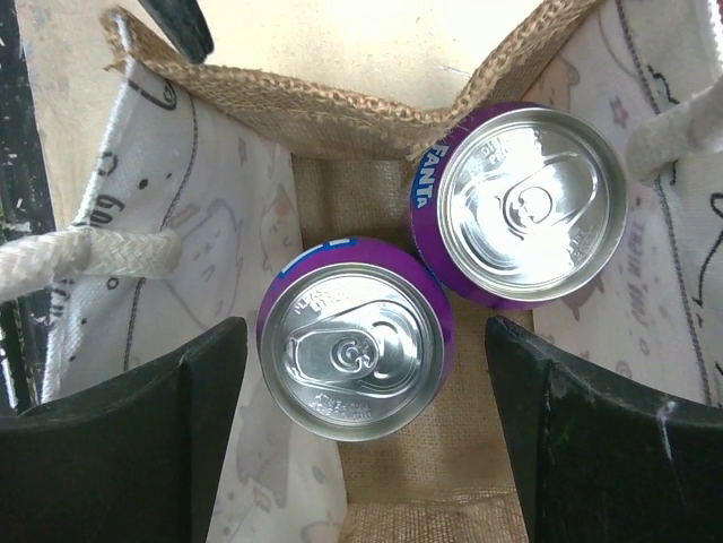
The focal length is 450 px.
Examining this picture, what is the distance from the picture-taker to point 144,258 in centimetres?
10.3

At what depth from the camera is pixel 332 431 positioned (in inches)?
5.25

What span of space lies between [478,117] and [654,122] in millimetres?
43

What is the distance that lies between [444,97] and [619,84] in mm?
132

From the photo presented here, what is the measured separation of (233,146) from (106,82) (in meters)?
0.16

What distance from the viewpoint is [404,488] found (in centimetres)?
24.9

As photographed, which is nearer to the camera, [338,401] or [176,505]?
[176,505]

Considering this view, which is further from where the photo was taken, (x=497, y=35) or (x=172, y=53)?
(x=497, y=35)

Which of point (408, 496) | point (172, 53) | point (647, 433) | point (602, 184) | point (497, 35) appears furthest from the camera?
point (408, 496)

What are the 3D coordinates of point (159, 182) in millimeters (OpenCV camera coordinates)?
(-50, -22, 104)

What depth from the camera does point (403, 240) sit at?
23.9 centimetres

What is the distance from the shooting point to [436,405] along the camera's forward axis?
246mm

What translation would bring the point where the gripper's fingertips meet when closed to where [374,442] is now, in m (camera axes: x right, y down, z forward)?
(0.004, 0.077, 0.099)

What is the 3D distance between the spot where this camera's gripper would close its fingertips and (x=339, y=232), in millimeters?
99

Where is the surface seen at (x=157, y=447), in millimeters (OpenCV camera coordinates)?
(-42, 33, 87)

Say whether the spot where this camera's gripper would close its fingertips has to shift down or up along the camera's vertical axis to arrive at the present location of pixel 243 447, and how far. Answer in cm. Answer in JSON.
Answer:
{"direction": "down", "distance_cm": 4.3}

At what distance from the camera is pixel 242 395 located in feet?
0.52

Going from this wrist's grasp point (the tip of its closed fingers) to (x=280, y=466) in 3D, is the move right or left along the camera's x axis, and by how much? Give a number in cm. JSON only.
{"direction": "left", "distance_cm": 3.4}

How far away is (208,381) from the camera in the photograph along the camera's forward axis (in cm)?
11.4

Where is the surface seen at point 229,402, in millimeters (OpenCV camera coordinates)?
(-41, 37, 131)

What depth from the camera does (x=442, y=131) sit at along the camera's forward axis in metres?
0.11

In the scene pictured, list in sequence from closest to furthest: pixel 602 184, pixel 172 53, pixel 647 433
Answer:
pixel 647 433 < pixel 172 53 < pixel 602 184

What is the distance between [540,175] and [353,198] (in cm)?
12.8

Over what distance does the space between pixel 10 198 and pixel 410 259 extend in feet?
0.84

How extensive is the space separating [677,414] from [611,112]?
0.09 metres

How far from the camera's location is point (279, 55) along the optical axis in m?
0.23
